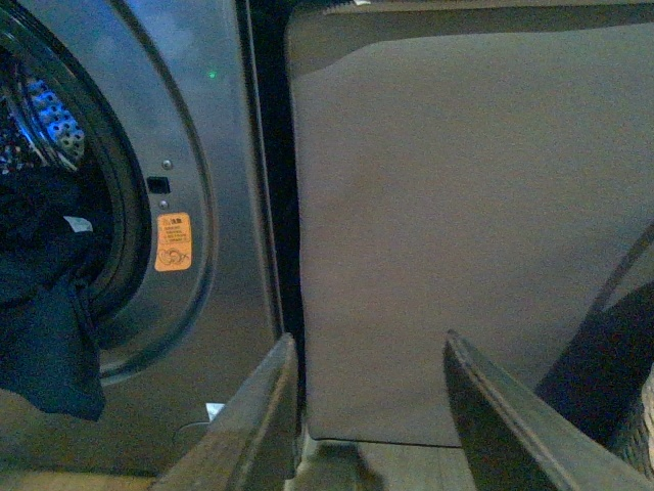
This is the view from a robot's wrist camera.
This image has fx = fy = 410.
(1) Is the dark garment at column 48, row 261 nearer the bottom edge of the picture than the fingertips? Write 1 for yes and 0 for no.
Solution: 0.
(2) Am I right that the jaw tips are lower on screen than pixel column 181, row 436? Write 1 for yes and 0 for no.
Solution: 0.
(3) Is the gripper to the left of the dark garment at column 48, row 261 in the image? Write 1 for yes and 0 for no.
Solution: 0
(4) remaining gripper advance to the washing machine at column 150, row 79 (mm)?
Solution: Roughly 243 mm.
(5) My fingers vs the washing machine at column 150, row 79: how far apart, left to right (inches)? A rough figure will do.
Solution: For the washing machine at column 150, row 79: 5 in to the left.
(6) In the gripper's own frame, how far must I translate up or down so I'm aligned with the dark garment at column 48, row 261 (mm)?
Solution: The up/down move of the end effector in its own frame that lines it up with the dark garment at column 48, row 261 is 140 mm down.
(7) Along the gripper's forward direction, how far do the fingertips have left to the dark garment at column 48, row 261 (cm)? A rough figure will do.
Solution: 26 cm more.
